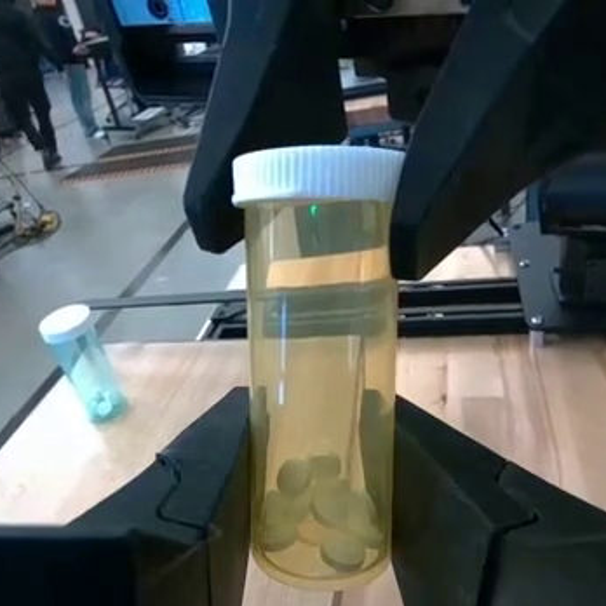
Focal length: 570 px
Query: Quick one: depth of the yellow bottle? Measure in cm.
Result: 7.7 centimetres
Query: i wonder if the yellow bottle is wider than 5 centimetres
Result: no
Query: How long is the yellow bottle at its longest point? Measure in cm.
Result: 6.6 centimetres
